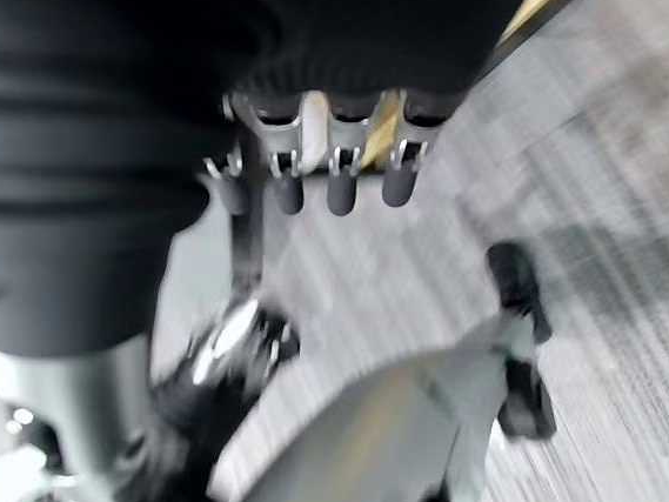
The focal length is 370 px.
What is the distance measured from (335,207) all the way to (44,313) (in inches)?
5.76

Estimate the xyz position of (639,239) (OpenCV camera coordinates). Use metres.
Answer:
(0.454, -0.017, 0.570)

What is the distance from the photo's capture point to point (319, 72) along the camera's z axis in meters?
0.09

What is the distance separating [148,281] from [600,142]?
69.4cm

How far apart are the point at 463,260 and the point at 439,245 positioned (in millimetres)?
63

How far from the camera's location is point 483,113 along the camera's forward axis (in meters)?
0.70

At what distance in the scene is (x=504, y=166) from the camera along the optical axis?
0.69 meters

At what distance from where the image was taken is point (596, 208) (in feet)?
1.97

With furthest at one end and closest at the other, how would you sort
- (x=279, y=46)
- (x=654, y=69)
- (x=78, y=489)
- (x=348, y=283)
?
(x=348, y=283) > (x=654, y=69) > (x=78, y=489) > (x=279, y=46)

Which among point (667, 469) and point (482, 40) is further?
point (667, 469)

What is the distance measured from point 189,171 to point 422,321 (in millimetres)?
865

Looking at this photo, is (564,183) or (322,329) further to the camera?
(322,329)

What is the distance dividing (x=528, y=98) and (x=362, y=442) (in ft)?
2.07

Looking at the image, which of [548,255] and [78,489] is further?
[548,255]

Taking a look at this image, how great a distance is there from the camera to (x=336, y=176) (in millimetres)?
183

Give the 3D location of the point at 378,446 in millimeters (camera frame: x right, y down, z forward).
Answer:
(29, 132, 245)

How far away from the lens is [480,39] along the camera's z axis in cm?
8.3

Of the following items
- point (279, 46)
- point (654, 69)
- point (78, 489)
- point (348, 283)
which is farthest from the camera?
point (348, 283)

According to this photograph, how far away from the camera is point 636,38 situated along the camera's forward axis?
0.54 meters

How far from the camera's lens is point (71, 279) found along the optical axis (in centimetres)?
6.7

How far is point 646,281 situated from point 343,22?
687mm

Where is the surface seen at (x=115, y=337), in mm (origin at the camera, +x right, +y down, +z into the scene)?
(-49, 19, 81)

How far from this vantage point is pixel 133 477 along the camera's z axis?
0.423 feet
